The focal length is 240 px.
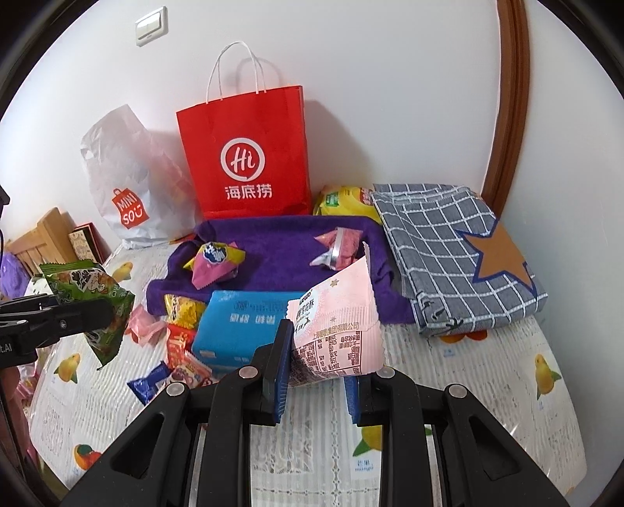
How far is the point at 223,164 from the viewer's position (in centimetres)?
38.6

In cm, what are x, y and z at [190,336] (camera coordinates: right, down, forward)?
(-15.0, 8.4, 24.7)

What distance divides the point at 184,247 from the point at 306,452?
36.9 cm

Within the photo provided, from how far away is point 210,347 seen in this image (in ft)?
0.702

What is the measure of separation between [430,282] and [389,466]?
0.931 ft

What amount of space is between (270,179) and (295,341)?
1.207ft

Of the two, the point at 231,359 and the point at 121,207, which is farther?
the point at 121,207

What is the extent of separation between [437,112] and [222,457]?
58.8 centimetres

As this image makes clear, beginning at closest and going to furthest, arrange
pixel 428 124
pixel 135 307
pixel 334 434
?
pixel 334 434 < pixel 135 307 < pixel 428 124

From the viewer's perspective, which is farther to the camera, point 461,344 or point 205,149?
point 205,149

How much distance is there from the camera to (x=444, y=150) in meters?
0.453

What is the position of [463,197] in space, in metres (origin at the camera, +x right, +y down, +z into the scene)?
(0.300, -0.139, 0.414)

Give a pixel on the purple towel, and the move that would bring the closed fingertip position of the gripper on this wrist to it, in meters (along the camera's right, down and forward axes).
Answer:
(280, 249), offset (-0.066, -0.066, 0.291)

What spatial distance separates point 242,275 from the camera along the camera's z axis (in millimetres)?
373

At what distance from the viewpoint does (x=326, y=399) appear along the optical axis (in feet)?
0.738

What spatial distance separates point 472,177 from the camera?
0.489 m

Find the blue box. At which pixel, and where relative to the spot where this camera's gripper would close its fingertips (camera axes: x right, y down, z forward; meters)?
(237, 323), offset (-0.083, 0.023, 0.104)

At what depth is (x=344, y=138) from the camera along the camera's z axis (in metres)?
0.453

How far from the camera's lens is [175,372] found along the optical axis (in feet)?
0.676

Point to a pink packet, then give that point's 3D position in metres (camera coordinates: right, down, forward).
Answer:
(339,321), at (0.008, 0.020, 0.083)
